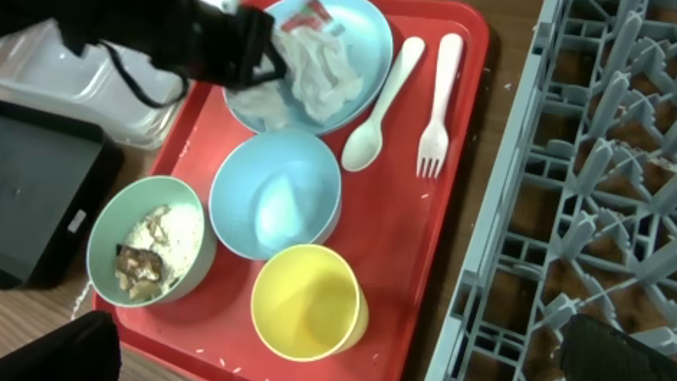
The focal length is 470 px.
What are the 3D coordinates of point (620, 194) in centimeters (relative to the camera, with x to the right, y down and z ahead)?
(21.6, 0.3, 35.5)

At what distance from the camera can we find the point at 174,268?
43.0 centimetres

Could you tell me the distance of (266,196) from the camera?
44.1cm

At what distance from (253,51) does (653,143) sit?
32.5 cm

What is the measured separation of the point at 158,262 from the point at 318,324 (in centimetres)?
16.4

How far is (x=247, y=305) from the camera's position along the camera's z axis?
0.415 m

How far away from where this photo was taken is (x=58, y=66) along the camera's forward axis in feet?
2.011

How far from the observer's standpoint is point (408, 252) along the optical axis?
0.393 metres

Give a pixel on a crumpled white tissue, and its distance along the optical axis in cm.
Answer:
[315, 69], 45.3 cm

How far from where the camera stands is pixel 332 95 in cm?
45.9

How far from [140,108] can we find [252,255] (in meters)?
0.229

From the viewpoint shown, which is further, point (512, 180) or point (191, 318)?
point (191, 318)

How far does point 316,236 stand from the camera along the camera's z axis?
37.9 cm

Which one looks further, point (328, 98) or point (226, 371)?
point (328, 98)

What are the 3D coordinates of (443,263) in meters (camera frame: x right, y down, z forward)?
(0.086, 0.059, 0.383)

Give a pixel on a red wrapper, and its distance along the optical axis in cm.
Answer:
(322, 12), 48.7 cm

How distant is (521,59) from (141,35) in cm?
32.9

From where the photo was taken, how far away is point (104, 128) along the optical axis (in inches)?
19.85

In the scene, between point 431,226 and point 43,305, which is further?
point 43,305
